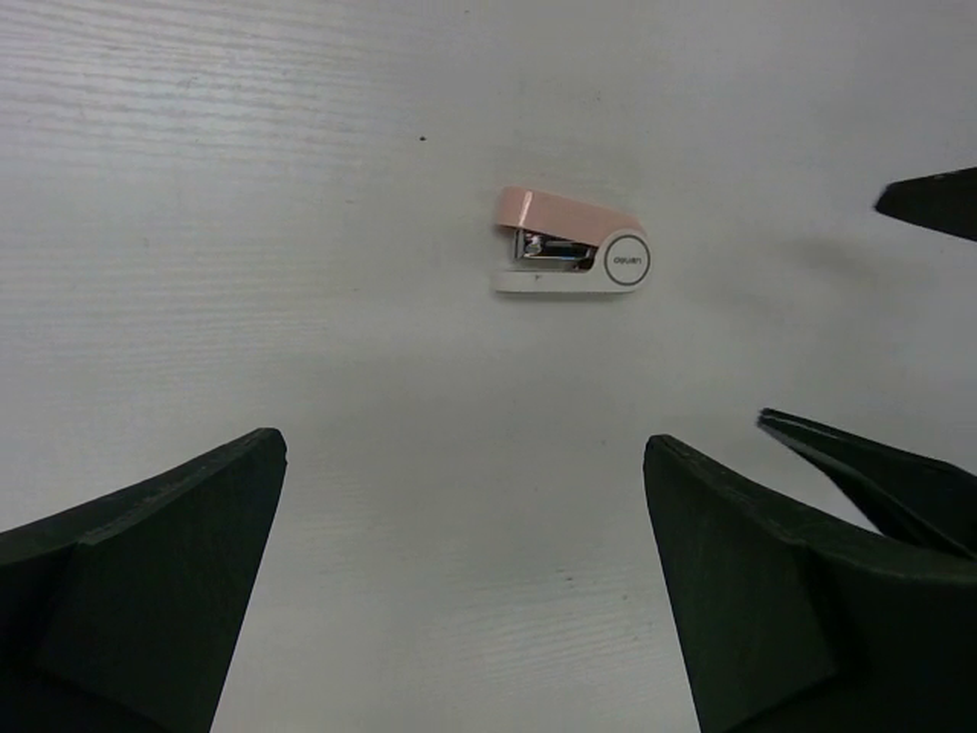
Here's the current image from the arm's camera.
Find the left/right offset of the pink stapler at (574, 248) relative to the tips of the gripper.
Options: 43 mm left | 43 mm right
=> 43 mm right
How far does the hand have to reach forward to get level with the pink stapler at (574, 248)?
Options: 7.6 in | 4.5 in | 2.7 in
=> 4.5 in
